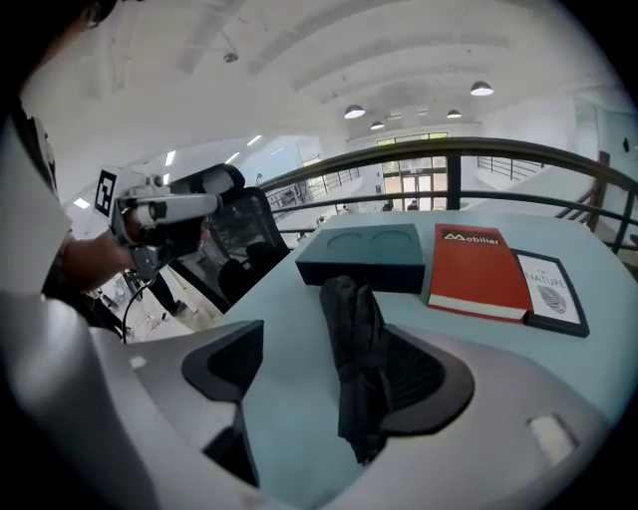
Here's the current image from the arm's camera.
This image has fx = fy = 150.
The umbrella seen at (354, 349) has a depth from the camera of 12.3 centimeters.
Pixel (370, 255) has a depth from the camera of 25.5 centimeters.
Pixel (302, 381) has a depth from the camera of 16.6 centimeters.
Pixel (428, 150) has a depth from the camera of 45.4 centimeters.
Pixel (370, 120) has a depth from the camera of 471.5 centimeters.
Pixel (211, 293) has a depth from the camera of 47.0 centimeters.
